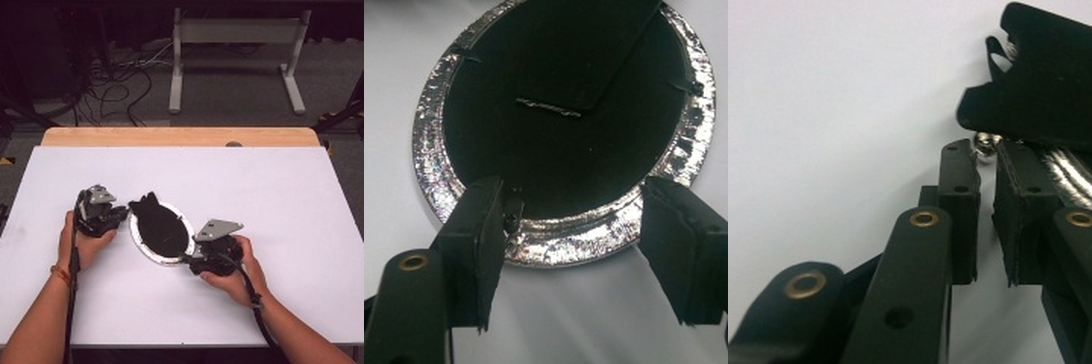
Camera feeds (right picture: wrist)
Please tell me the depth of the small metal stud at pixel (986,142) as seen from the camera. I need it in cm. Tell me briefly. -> In camera coordinates, the small metal stud at pixel (986,142) has a depth of 11.7 cm.
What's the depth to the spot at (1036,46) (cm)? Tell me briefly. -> The spot at (1036,46) is at a depth of 13.2 cm.
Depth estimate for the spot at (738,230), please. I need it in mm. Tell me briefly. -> From the viewpoint of this photo, the spot at (738,230) is 122 mm away.
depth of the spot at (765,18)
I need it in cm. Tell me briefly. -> The estimated depth of the spot at (765,18) from the camera is 18.3 cm.
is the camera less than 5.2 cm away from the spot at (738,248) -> no
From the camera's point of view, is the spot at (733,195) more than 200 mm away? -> no
